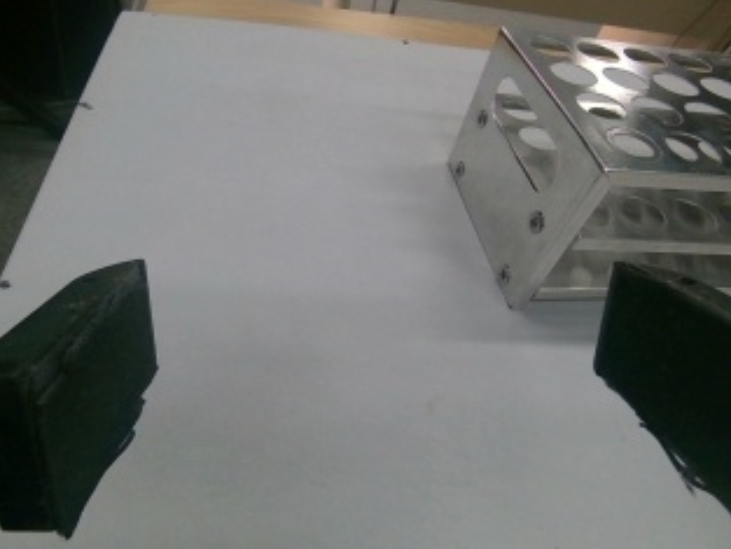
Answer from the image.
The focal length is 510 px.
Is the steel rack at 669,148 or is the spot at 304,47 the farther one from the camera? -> The spot at 304,47
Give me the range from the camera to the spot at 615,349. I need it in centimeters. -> About 9.8 cm
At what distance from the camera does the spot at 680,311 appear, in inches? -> About 3.3 in
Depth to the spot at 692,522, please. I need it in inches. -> About 6.7 in
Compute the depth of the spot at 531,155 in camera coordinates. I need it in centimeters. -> About 21.5 cm
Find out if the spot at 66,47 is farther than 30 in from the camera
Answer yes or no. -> Yes
